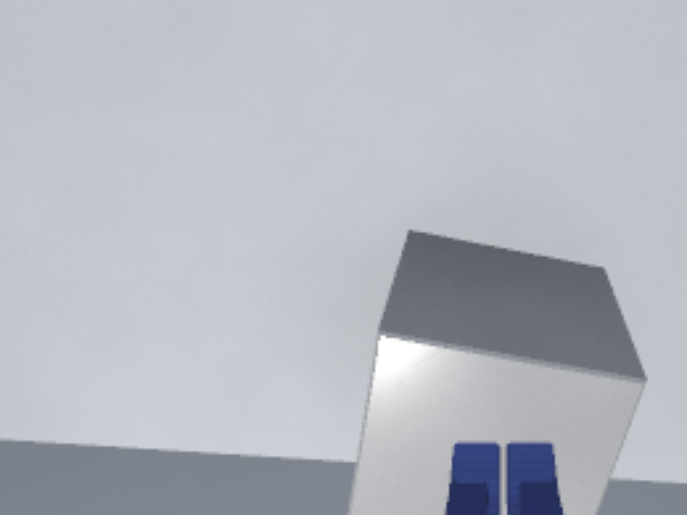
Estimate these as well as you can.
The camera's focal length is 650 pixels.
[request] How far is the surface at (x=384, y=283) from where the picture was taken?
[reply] About 15.3cm
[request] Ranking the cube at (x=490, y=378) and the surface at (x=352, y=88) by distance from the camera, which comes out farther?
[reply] The surface at (x=352, y=88)
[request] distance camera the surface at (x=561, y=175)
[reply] About 13.3cm
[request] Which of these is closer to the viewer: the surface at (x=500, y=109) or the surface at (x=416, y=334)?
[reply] The surface at (x=416, y=334)
